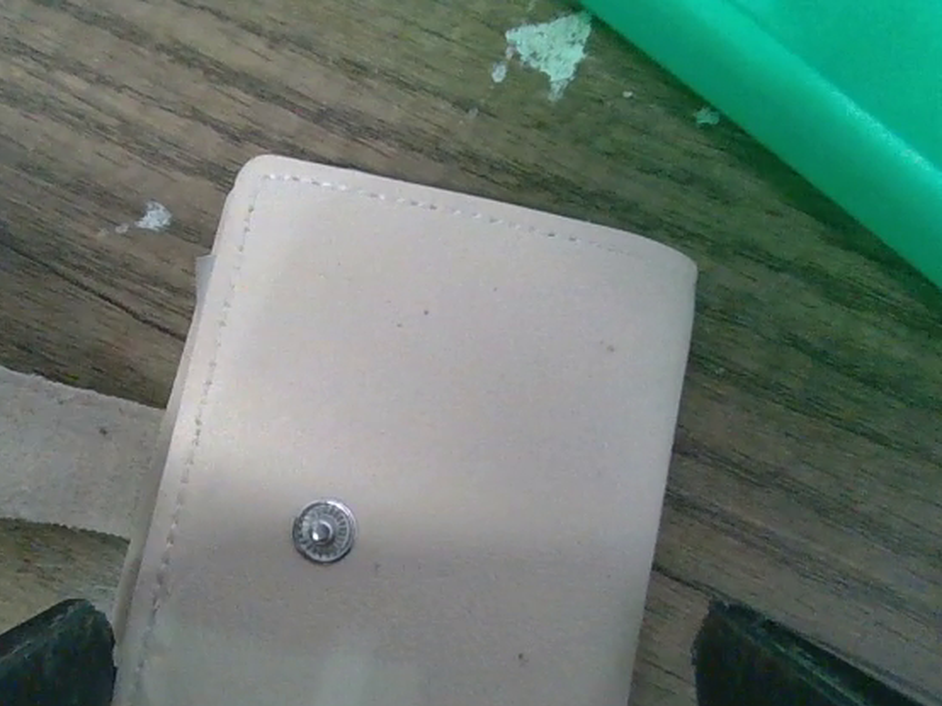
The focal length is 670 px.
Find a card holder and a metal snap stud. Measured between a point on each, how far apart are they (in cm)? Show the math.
Card holder: pixel (415, 511), depth ≈ 9.4 cm
Metal snap stud: pixel (323, 531), depth ≈ 9.3 cm
Offset in the image plane ≈ 1.3 cm
Depth offset = 9.4 - 9.3 = 0.1 cm
Total distance = sqrt(offset in the image plane^2 + depth offset^2) = sqrt(1.3^2 + 0.1^2) = 1.3 cm
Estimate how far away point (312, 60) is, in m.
0.12
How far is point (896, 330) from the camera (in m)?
0.12
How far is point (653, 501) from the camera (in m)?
0.10
